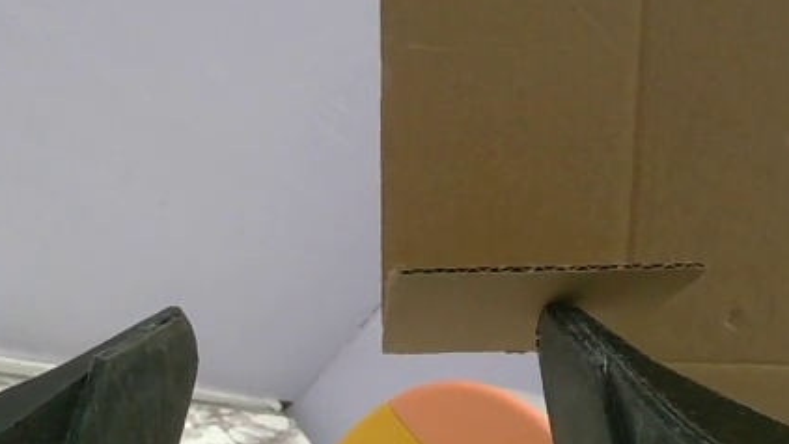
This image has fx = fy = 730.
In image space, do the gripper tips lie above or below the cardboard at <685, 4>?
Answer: below
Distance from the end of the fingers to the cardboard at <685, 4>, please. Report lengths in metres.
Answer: 0.091
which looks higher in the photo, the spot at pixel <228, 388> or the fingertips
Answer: the fingertips
